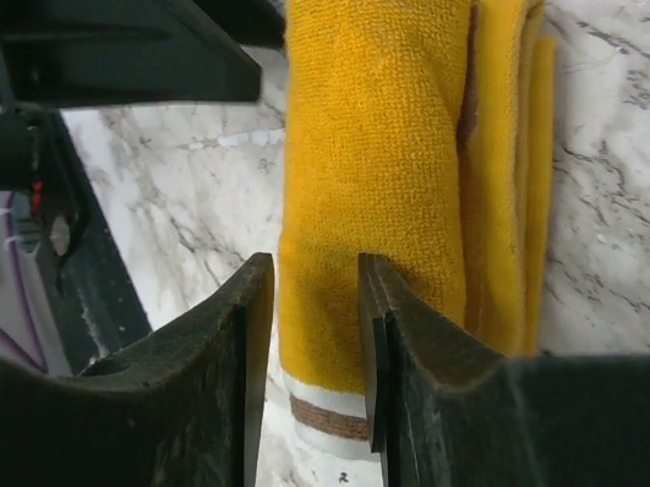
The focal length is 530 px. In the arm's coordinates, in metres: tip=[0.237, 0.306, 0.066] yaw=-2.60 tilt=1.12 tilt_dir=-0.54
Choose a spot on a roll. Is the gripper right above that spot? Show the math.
Roll: at (376, 120)
Going straight down, the gripper lands at: (317, 262)
Offset right in the image ≈ 0.021 m
Offset up in the image ≈ 0.037 m
Image right, in the arm's axes = (cos(yaw), sin(yaw)) = (cos(-2.60), sin(-2.60)) = (-0.857, -0.516)
Image up, in the arm's axes = (-sin(yaw), cos(yaw)) = (0.516, -0.857)
Move = offset right × image right + offset up × image up = 0.021 × (-0.857, -0.516) + 0.037 × (0.516, -0.857) = (0.001, -0.043) m
Target = tip + move = (0.237, 0.306) + (0.001, -0.043) = (0.238, 0.263) m
Length of the move = √(0.001² + (-0.043)²) = 0.043 m
Lined up (within 0.02 m)? 0.043 ≥ 0.02, so no
